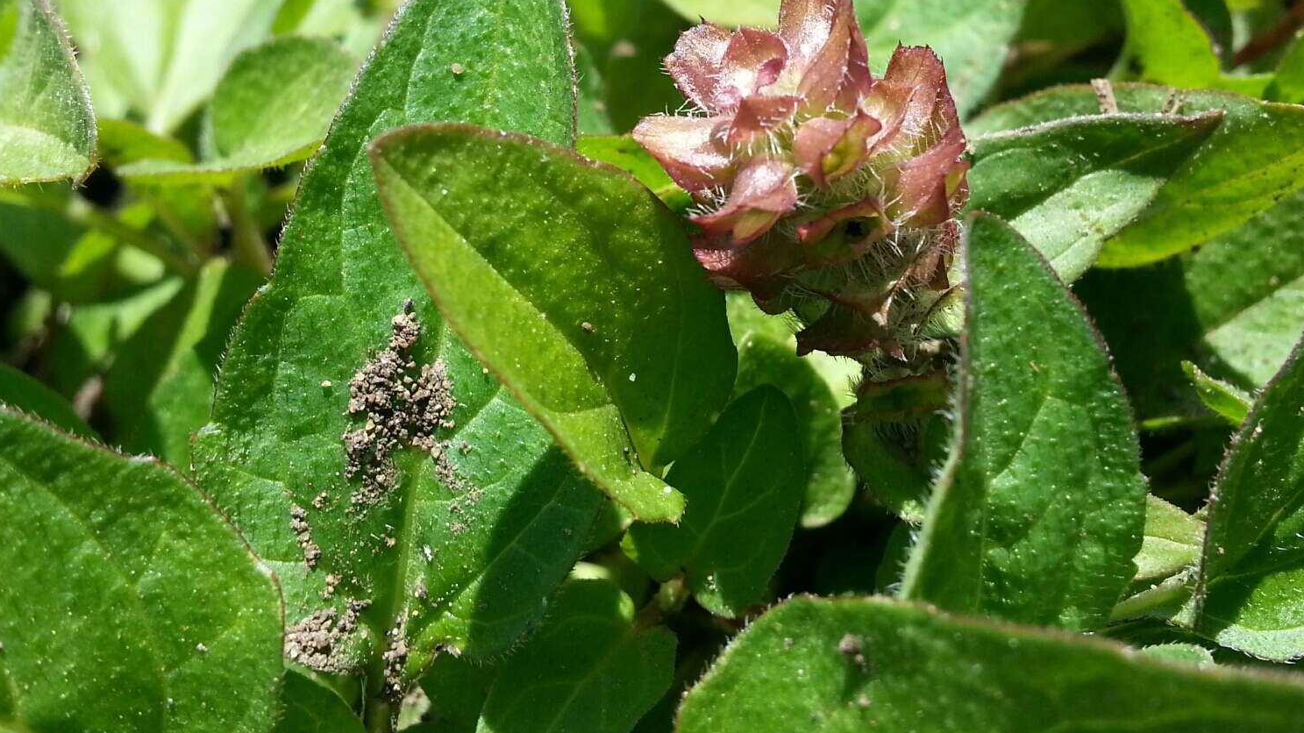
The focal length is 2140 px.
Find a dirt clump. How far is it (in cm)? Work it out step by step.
Pixel: (397, 414)
Edges: (375, 504), (413, 301)
Apparent size = √((413 - 375)² + (504 - 301)²) = 207 px
Real size ≈ 1.1 cm
Distance = focal length · real size / apparent size = 2140 · 1.1 / 207 = 11.4 cm
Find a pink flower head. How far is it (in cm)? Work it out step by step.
Pixel: (817, 168)
Edges: (713, 24), (910, 330)
Apparent size = √((910 - 713)² + (330 - 24)²) = 364 px
Real size ≈ 1.9 cm
Distance = focal length · real size / apparent size = 2140 · 1.9 / 364 = 11.2 cm
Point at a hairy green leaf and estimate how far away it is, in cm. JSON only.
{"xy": [345, 330], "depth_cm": 11.8}
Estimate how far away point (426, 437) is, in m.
0.12
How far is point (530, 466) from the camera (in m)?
0.12
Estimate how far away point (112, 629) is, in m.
0.11
